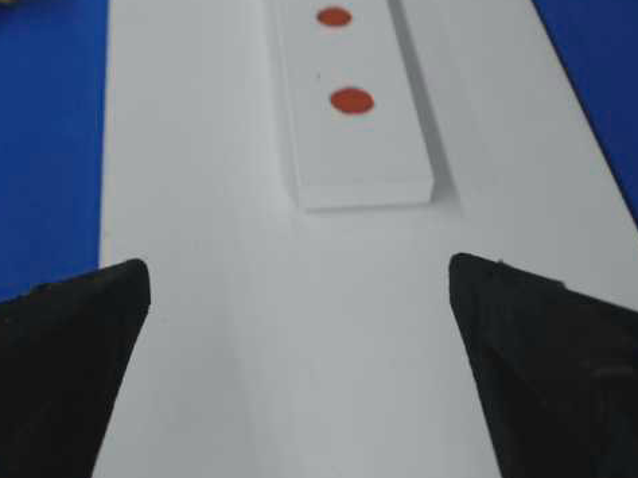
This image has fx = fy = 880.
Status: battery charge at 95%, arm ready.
From the camera, how far is the point at (125, 132)? Tell me briefly. Answer: 39.3 cm or so.
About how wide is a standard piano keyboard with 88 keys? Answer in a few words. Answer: About 1.2 metres
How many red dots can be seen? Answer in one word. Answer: Two
Determine the distance from the point at (259, 14) to the raised strip at pixel (364, 171). Tell me briefly. Answer: 13.6 cm
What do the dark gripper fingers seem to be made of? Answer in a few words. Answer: Rubber or soft plastic
I want to know how far the raised strip at pixel (364, 171) is from the camera. Tell me briefly. Answer: Maybe 36.3 cm.
Looking at this photo, what's the depth of the point at (259, 14)? Tell me briefly. Answer: Approximately 45.3 cm.
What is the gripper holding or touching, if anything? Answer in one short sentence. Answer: The gripper isn't holding anything.
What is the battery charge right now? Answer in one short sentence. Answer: The battery charge is at 95%.
